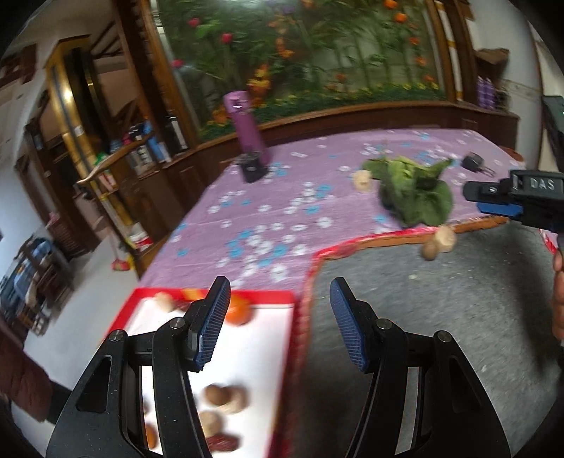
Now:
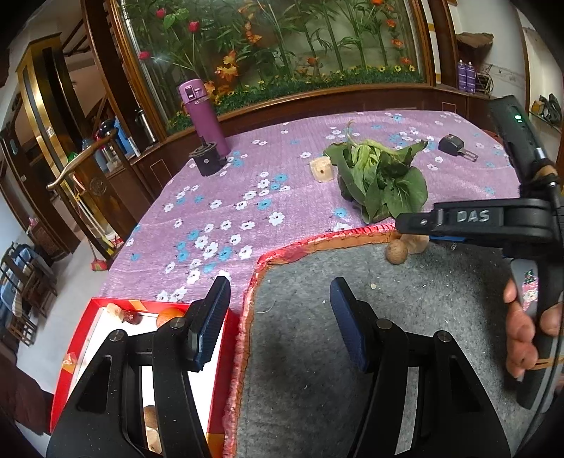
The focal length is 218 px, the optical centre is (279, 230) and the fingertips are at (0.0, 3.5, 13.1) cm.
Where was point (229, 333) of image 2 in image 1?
[291, 317]
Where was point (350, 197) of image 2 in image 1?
[389, 206]
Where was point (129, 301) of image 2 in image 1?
[183, 290]
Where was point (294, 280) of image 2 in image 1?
[348, 271]
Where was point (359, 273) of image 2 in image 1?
[400, 266]
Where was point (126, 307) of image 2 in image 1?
[178, 296]
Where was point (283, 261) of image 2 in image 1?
[337, 256]
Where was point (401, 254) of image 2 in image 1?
[433, 252]
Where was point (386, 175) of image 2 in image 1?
[419, 188]
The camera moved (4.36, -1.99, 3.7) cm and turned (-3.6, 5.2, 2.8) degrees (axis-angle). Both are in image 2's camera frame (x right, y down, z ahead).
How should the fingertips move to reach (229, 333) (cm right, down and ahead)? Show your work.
In image 1: (291, 317)
Lens distortion: too large to triangulate
Estimated depth: about 17.2 cm
Right of the camera: about -4.4 cm
Down from the camera: about 9.0 cm
From the fingertips = (right, down, depth) - fingertips = (-4.4, 9.0, 17.2) - (0.0, 3.5, 13.1) = (-4.4, 5.5, 4.1) cm
Is that point where the fingertips would close? no
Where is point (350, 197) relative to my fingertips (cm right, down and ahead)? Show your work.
In image 1: (389, 206)
Lens distortion: too large to triangulate
Estimated depth: about 28.3 cm
Right of the camera: about 9.7 cm
Down from the camera: about -4.4 cm
From the fingertips = (right, down, depth) - fingertips = (9.7, -4.4, 28.3) - (0.0, 3.5, 13.1) = (9.7, -7.9, 15.2) cm
Is that point where the fingertips would close? no
